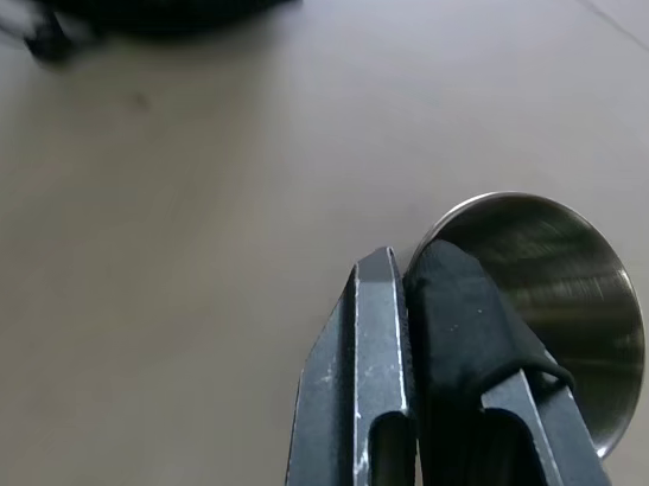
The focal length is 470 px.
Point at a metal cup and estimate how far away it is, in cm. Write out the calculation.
Position in the image: (568, 292)
Opposite edges: (481, 195), (639, 392)
Apparent span = sqrt((639 - 481)^2 + (392 - 195)^2) = 253 px
Real span ≈ 7.4 cm
Distance = focal length * real span / apparent span = 470 * 7.4 / 253 = 13.7 cm
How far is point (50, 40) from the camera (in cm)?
18.7
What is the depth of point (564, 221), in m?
0.149
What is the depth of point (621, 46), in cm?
25.5
